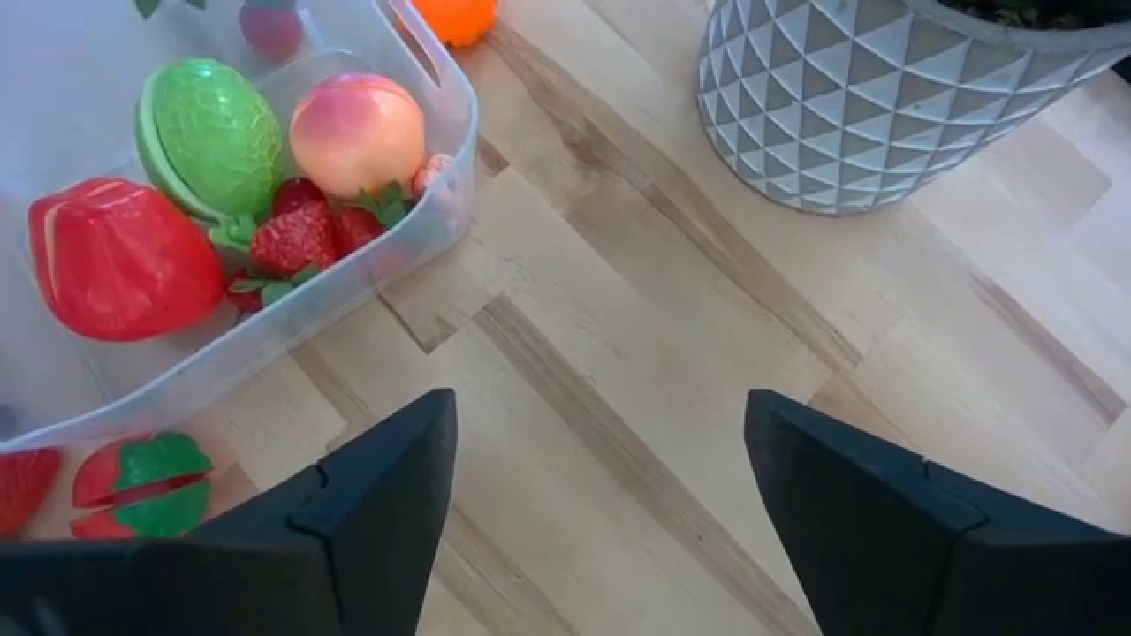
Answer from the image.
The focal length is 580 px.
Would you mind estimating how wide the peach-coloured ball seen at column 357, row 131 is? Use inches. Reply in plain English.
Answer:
A grasp on the peach-coloured ball seen at column 357, row 131 requires a jaw opening of about 2.1 inches.
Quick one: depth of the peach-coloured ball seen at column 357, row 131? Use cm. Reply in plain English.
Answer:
The depth of the peach-coloured ball seen at column 357, row 131 is 22.3 centimeters.
